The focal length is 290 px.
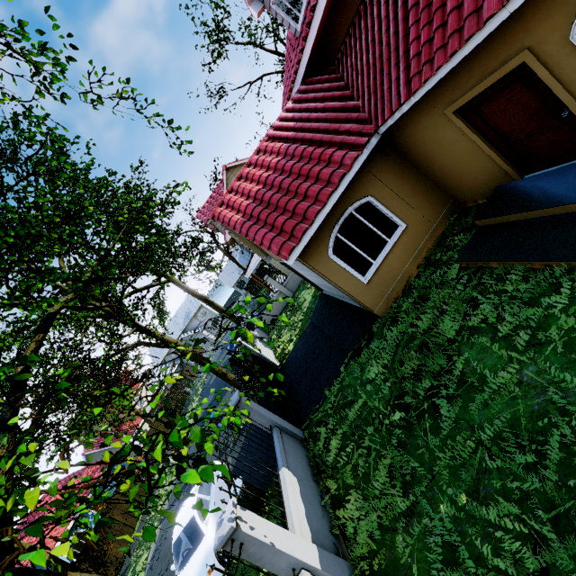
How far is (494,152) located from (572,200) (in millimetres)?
1867

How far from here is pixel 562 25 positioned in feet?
12.1

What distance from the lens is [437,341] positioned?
19.0 feet

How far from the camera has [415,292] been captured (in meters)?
7.52

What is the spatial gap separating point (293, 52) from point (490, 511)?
42.7 ft

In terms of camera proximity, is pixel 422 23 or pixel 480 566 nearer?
pixel 480 566

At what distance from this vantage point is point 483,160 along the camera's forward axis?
632 centimetres

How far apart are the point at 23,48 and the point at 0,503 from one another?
7132mm

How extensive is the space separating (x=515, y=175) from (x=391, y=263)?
322 centimetres

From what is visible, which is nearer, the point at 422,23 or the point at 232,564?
the point at 422,23

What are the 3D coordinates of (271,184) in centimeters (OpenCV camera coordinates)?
(-50, -313, 866)

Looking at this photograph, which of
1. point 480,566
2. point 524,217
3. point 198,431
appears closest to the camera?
point 198,431

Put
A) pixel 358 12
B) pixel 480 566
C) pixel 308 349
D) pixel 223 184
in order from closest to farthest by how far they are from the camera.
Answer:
pixel 480 566, pixel 358 12, pixel 308 349, pixel 223 184

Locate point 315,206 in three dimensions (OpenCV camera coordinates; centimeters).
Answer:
(69, -204, 722)

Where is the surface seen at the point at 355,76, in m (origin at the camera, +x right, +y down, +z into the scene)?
(1.84, -5.73, 7.82)

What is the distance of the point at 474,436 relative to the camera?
4.40m

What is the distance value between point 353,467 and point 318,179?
6861 millimetres

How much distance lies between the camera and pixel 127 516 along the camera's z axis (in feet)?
66.2

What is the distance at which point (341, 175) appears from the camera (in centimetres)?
705

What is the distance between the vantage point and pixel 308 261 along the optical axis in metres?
7.71

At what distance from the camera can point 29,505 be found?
190 centimetres

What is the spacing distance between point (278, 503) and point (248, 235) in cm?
730
